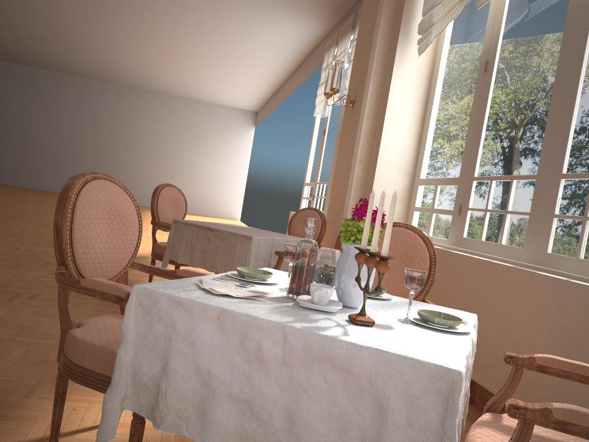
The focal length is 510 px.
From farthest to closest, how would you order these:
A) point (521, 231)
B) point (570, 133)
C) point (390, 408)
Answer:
1. point (521, 231)
2. point (570, 133)
3. point (390, 408)

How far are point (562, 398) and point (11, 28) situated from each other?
14.1m

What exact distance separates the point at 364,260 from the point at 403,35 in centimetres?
355

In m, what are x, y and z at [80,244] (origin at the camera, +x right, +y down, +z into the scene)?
(-0.70, 0.06, 1.66)

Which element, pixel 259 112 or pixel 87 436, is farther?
pixel 259 112

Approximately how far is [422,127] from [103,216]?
10.6ft

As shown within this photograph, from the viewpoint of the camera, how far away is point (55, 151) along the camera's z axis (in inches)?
681

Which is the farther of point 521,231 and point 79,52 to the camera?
point 79,52

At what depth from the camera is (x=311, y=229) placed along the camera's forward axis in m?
1.39

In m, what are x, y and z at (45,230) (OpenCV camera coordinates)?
(-3.49, 0.05, 7.13)

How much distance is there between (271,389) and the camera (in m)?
1.09

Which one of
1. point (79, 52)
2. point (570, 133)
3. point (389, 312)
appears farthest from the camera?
point (79, 52)

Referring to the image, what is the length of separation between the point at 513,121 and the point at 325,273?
87.0 inches

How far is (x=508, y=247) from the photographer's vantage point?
2.96m

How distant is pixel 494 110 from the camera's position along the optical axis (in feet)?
11.0

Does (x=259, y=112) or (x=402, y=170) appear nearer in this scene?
(x=402, y=170)

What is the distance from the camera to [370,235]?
1350 millimetres

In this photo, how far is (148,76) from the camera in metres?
15.3

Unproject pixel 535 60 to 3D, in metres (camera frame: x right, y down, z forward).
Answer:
(1.42, -0.98, 2.99)

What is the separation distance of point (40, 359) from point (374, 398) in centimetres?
201

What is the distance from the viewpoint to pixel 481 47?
362 centimetres

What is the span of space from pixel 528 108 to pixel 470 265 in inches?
38.6

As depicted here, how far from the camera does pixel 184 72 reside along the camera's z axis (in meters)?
14.0
